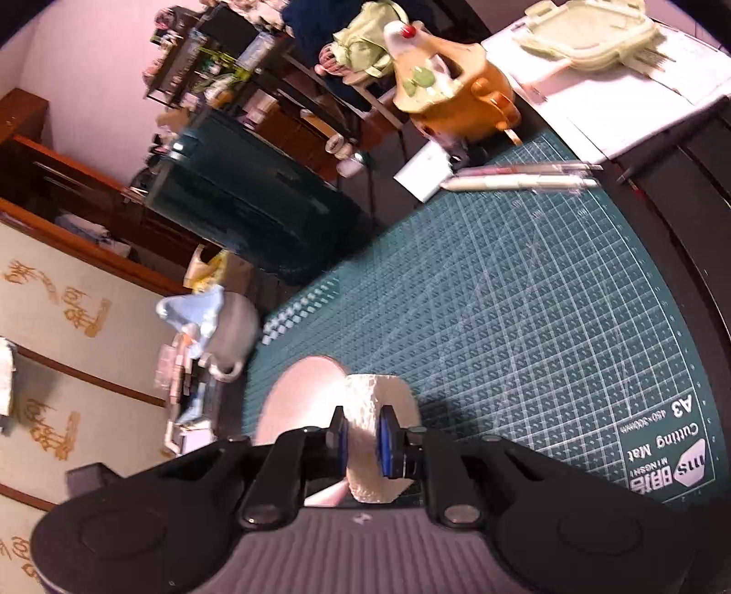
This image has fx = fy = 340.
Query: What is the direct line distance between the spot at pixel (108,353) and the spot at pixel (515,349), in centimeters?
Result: 191.6
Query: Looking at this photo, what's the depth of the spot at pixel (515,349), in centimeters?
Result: 19.8
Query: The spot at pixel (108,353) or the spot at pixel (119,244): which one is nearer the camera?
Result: spot at pixel (108,353)
